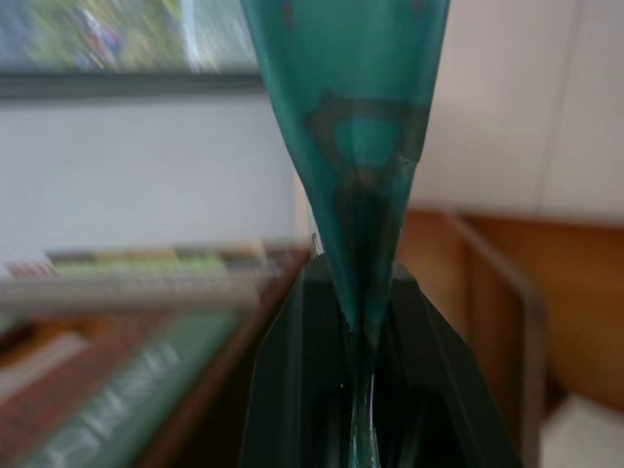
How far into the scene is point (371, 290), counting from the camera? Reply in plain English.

I'd estimate 6.7 centimeters.

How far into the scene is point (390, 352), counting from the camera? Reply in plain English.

I'd estimate 6.4 centimeters.

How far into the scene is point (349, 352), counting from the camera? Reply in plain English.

I'd estimate 6.4 centimeters.

